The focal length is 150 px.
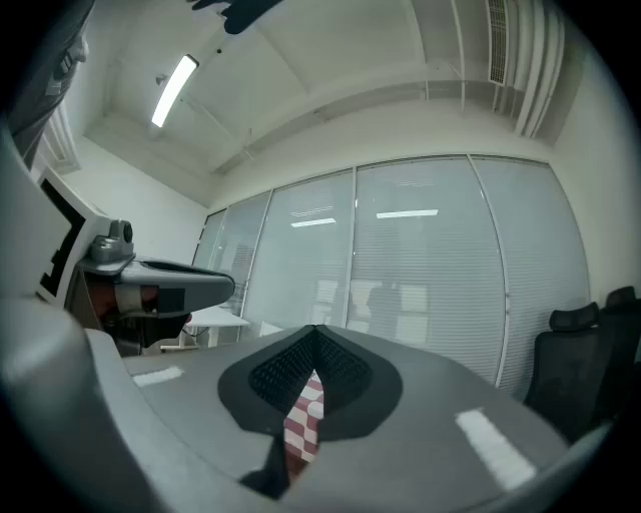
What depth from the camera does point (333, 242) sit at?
3.904 ft

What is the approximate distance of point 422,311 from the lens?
0.775m

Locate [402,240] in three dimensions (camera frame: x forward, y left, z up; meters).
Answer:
(0.959, -0.557, 0.083)

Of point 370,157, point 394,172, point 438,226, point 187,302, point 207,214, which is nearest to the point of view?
point 187,302

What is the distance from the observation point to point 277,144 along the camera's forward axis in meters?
2.245

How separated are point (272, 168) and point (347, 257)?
1807mm

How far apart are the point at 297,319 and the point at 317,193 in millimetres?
1157

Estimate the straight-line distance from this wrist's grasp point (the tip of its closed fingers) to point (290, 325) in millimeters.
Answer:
1171

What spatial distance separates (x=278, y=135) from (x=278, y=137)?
4.0 centimetres

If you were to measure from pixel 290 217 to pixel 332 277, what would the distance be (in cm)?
76.5

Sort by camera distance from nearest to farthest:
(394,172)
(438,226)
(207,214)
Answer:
1. (438,226)
2. (394,172)
3. (207,214)

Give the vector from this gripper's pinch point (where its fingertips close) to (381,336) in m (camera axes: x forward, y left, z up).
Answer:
(0.731, -0.384, -0.466)

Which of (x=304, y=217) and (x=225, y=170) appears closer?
(x=304, y=217)

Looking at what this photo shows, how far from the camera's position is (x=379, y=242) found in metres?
1.031

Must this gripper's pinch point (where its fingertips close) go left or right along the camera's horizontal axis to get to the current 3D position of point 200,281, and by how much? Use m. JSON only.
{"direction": "left", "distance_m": 0.083}

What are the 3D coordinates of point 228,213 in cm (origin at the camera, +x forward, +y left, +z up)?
(222.6, 151.2, 64.6)

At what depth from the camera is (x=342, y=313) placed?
0.990 metres

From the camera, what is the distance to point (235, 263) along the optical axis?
1692 millimetres

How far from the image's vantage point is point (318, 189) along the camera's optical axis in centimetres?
144.6

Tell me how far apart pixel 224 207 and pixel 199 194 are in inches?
43.57

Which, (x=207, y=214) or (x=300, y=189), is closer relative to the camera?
(x=300, y=189)

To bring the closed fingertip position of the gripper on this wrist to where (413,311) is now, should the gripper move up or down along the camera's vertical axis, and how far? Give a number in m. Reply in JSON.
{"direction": "down", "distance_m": 0.299}

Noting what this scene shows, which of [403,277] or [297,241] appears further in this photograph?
[297,241]

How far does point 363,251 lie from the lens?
41.90 inches

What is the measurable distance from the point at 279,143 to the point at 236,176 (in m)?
1.101

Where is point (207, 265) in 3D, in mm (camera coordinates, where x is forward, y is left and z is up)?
(2077, 1796, -190)

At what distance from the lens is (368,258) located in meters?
1.036
